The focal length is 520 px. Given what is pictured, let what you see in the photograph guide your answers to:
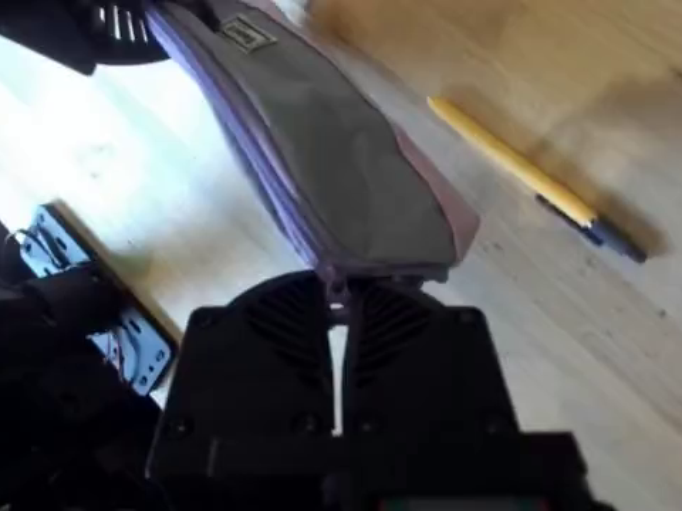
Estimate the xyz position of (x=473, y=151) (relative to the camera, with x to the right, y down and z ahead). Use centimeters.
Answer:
(8.1, -6.4, 31.6)

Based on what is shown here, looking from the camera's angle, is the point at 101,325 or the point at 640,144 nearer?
the point at 640,144

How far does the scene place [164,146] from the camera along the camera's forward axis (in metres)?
0.425

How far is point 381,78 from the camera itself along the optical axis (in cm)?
33.2

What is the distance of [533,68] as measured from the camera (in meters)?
0.293

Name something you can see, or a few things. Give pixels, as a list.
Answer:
- bag (327, 158)

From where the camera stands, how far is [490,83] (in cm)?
30.4

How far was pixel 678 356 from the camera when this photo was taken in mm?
291

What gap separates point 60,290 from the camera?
1.418 ft

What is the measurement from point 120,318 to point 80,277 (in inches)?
1.99

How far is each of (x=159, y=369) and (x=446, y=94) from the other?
0.336 meters

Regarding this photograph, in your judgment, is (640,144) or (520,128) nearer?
(640,144)

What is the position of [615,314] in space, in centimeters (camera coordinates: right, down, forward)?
(15.7, 3.4, 30.1)

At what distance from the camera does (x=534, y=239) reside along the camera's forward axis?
31.2 centimetres

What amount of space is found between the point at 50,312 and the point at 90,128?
0.166m

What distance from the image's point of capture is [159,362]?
18.17 inches

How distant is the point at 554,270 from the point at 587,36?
13.0 centimetres

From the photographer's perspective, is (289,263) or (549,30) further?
(289,263)
